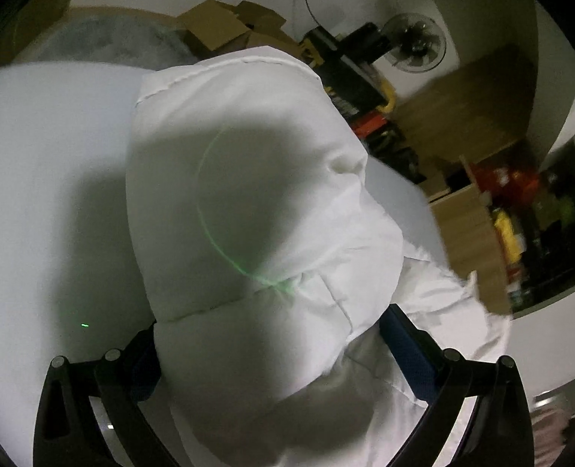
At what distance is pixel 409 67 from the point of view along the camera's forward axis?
95.2 centimetres

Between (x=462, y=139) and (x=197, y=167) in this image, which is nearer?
(x=197, y=167)

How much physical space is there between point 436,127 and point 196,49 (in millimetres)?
1790

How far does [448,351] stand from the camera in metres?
0.062

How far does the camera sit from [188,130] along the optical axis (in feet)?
0.266

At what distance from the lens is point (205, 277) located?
7.4 cm

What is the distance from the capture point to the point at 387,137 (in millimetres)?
1438

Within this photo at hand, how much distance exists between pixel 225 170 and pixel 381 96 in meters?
1.286

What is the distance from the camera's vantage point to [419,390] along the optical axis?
0.202 feet

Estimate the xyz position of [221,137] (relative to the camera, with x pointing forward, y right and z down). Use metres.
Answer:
(0.081, -0.025, -0.037)

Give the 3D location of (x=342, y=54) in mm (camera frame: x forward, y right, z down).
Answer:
(784, 245, -797)

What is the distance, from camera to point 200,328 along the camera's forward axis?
7.0cm

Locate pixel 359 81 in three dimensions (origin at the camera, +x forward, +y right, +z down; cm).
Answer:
(91.1, 35.1, -73.8)

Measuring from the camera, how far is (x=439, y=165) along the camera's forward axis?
57.86 inches

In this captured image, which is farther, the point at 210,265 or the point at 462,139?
the point at 462,139

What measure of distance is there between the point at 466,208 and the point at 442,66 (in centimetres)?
120.1

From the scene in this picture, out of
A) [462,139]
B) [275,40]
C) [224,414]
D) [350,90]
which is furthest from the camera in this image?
[462,139]

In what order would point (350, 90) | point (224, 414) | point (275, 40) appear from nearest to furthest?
point (224, 414), point (275, 40), point (350, 90)

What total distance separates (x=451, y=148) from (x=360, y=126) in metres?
0.823

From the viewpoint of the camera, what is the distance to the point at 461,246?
3.760 ft

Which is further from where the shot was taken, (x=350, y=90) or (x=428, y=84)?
(x=428, y=84)

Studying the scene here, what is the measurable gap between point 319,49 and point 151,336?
1.284 m

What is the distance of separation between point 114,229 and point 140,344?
0.074 m
